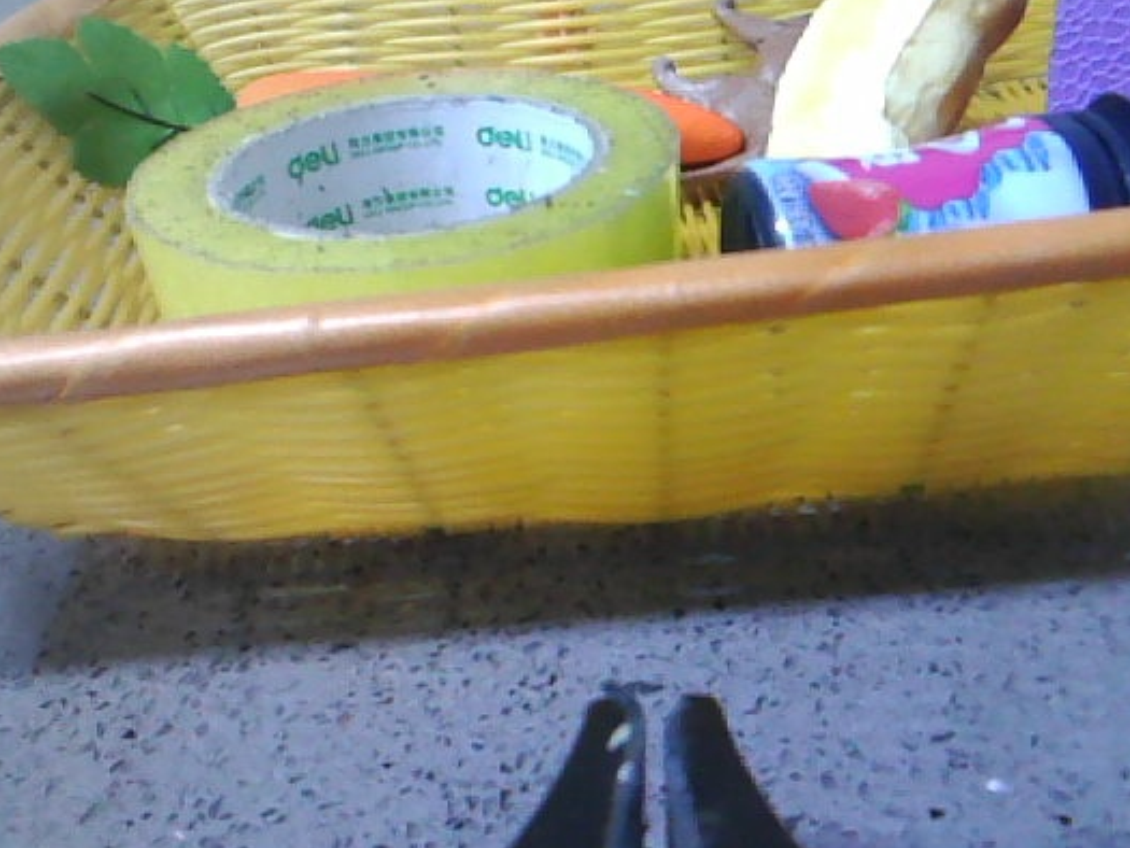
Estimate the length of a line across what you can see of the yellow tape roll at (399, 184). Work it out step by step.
Physical span ≈ 10.6 cm
Opposite edges: (130, 214), (677, 151)
Apparent span = √((677 − 130)² + (214 − 151)²) = 551 px
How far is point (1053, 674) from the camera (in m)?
0.186
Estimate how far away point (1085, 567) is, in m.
0.206
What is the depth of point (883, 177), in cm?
20.2
